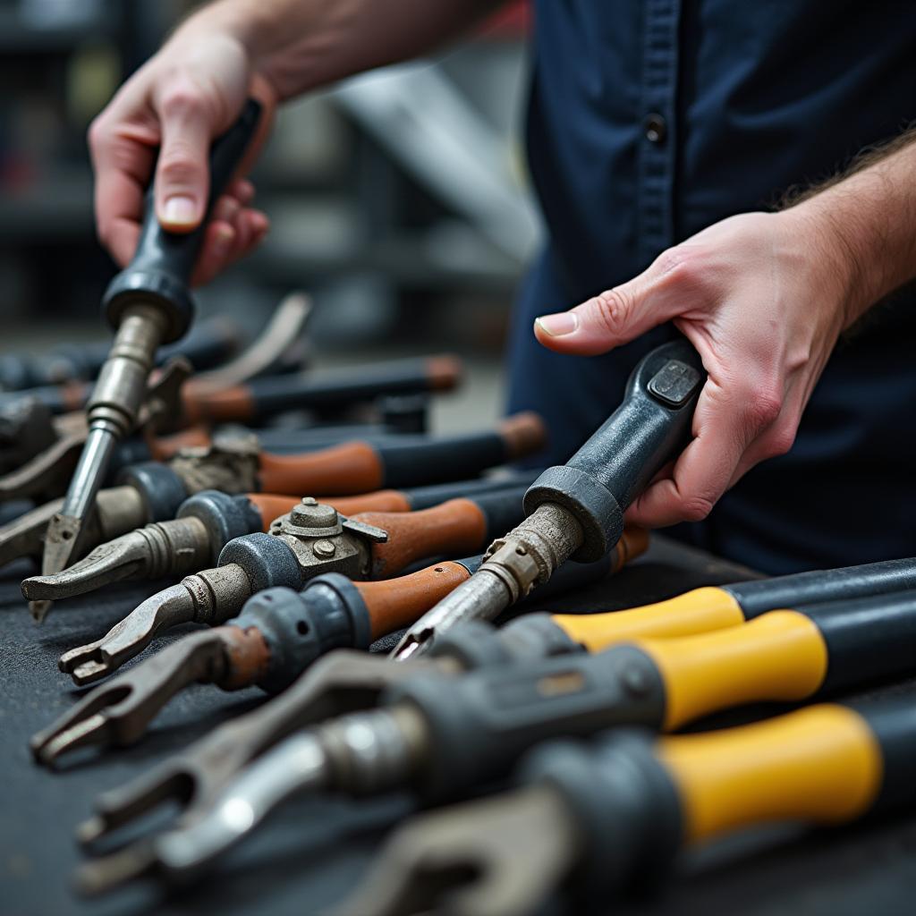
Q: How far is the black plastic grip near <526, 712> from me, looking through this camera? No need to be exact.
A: The distance from the camera to the black plastic grip near <526, 712> is 21 inches.
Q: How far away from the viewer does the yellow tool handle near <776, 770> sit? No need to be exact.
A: The yellow tool handle near <776, 770> lies at roughly 21 inches from the camera.
